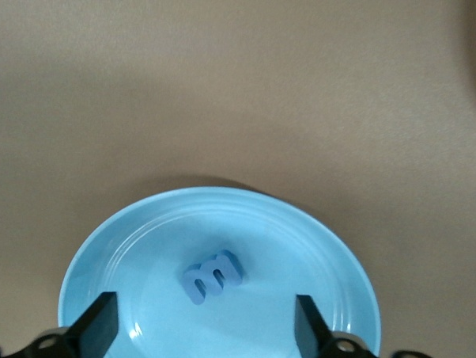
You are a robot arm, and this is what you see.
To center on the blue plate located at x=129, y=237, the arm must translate left.
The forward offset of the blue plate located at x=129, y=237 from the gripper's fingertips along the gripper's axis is 2.3 cm.
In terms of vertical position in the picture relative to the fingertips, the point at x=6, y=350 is further down.
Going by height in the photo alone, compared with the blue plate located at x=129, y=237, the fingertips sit lower.
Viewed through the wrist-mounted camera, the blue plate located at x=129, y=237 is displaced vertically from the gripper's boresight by 3.4 cm up.
